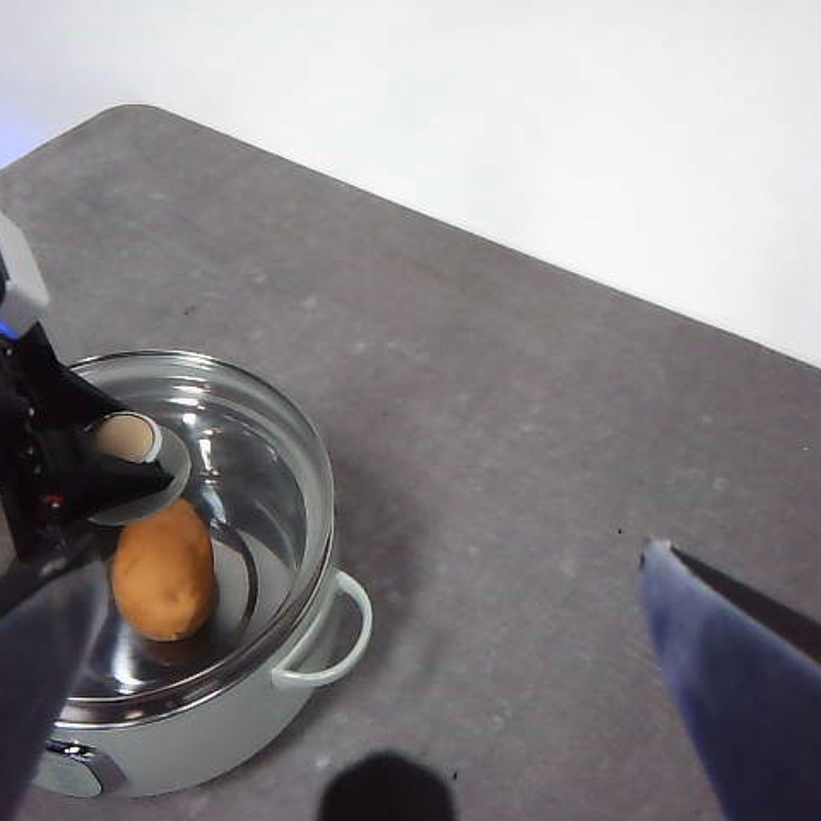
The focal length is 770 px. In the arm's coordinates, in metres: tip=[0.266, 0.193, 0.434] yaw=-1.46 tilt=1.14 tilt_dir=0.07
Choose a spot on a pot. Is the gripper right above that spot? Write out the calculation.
Pot: at (209, 744)
Spot straight below the gripper: below the picture
Gap right in the picture ≈ -0.060 m
Gap up in the picture ≈ 0.089 m
Picture right, in the arm's axes = (cos(yaw), sin(yaw)) = (cos(-1.46), sin(-1.46)) = (0.111, -0.994)
Picture up, in the arm's axes = (-sin(yaw), cos(yaw)) = (0.994, 0.111)
Move = gap right × picture right + gap up × picture up = -0.060 × (0.111, -0.994) + 0.089 × (0.994, 0.111) = (0.082, 0.070) m
New position = tip + move = (0.266, 0.193) + (0.082, 0.070) = (0.348, 0.263) m
Length of the move = √(0.082² + 0.070²) = 0.108 m
Lined up (within 0.02 m)? 0.108 ≥ 0.02, so no
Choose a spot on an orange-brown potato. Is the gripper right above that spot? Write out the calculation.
Orange-brown potato: at (165, 570)
Spot straight below the gripper: below the picture
Gap right in the picture ≈ -0.099 m
Gap up in the picture ≈ 0.183 m
Picture right, in the arm's axes = (cos(yaw), sin(yaw)) = (cos(-1.46), sin(-1.46)) = (0.111, -0.994)
Picture up, in the arm's axes = (-sin(yaw), cos(yaw)) = (0.994, 0.111)
Move = gap right × picture right + gap up × picture up = -0.099 × (0.111, -0.994) + 0.183 × (0.994, 0.111) = (0.171, 0.119) m
New position = tip + move = (0.266, 0.193) + (0.171, 0.119) = (0.437, 0.312) m
Length of the move = √(0.171² + 0.119²) = 0.208 m
Lined up (within 0.02 m)? 0.208 ≥ 0.02, so no
